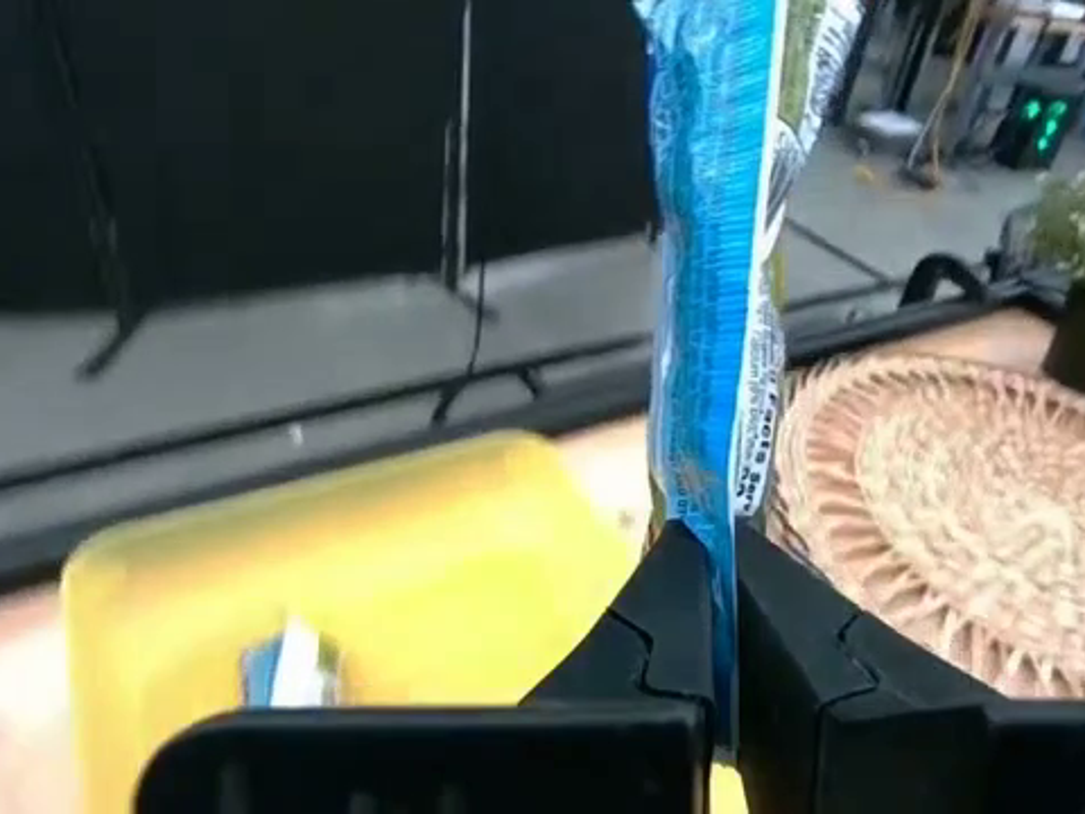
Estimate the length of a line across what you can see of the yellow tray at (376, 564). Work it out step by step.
Real size: about 24.2 cm
Edge pixels: (68, 684), (621, 529)
Size in pixels = sqrt((621 - 68)^2 + (684 - 529)^2) = 574 px
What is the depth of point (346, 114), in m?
1.866
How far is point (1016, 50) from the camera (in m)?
4.033
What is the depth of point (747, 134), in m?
0.088
